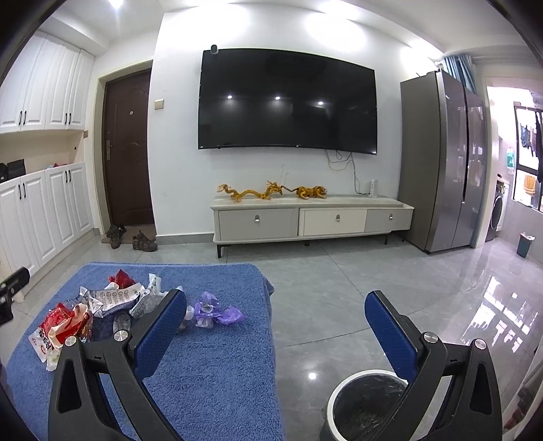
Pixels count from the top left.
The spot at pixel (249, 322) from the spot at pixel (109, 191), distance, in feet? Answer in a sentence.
I get 9.1ft.
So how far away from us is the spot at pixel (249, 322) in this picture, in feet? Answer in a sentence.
I'd say 1.2ft.
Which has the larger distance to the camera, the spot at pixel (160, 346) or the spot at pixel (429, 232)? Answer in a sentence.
The spot at pixel (429, 232) is further away.
